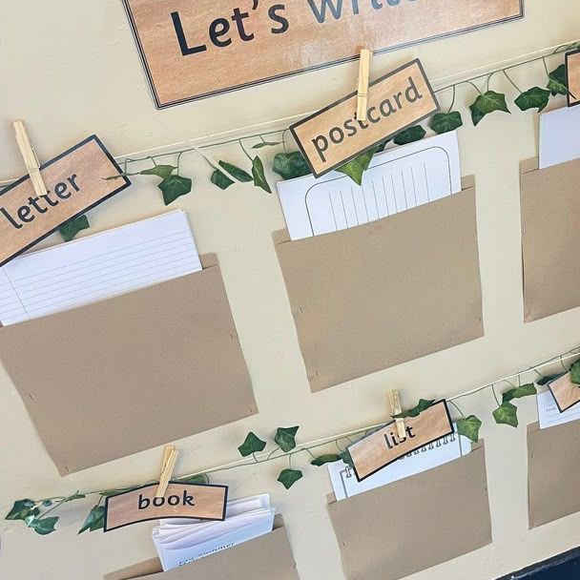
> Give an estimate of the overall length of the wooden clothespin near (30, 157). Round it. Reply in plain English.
Maybe 8 centimeters.
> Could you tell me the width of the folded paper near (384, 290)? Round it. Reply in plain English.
24 centimeters wide.
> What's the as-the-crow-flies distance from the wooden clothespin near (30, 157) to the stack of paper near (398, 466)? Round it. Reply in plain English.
About 66 centimeters apart.
